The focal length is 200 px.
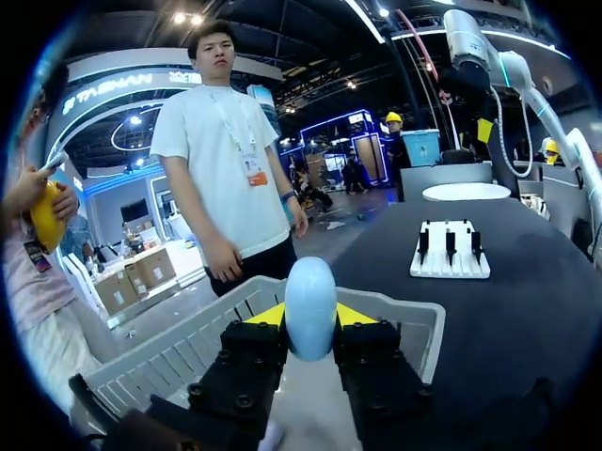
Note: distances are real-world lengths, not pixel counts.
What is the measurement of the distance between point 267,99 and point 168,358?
4112 millimetres

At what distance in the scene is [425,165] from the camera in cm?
145.5

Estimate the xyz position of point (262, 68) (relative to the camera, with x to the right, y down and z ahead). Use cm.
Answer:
(-96.4, -331.5, 295.7)

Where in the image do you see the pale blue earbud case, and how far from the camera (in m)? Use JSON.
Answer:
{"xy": [310, 299], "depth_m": 0.084}

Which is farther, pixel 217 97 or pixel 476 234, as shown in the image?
pixel 217 97

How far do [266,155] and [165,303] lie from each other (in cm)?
210.4

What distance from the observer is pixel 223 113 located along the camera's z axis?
0.484 m

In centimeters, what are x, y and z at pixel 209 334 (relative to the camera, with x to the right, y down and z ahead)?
(-12.0, 12.5, 19.0)

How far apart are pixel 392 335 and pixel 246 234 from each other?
1.775 feet

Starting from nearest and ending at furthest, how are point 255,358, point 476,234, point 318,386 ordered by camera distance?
point 255,358, point 318,386, point 476,234

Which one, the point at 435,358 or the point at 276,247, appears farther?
the point at 276,247

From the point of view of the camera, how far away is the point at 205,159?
0.468 m

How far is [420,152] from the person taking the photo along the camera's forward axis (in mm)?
1459

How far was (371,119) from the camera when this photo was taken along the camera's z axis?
5.020m

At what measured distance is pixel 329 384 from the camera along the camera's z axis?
0.151 m

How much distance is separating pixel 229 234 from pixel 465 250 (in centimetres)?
58.5

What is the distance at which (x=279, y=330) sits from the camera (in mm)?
83

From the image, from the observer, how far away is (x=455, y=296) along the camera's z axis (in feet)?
0.702
